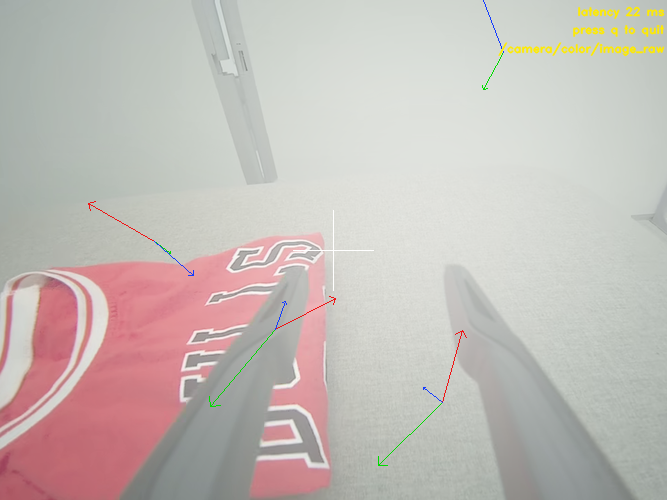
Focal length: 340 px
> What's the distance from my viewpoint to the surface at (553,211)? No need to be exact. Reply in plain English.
Looks like 337 mm.
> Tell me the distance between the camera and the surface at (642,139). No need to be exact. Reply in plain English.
Looks like 707 mm.
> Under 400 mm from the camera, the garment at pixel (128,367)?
yep
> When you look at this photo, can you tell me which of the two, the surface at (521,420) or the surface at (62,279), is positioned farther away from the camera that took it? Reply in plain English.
My answer is the surface at (62,279).
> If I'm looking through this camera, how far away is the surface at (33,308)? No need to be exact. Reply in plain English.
Roughly 249 mm from the viewpoint.
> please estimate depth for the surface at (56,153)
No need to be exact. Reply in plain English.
I'd say 791 mm.
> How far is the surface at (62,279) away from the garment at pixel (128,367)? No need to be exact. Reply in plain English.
approx 101 mm
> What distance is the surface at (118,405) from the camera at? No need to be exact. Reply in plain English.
Maybe 185 mm.
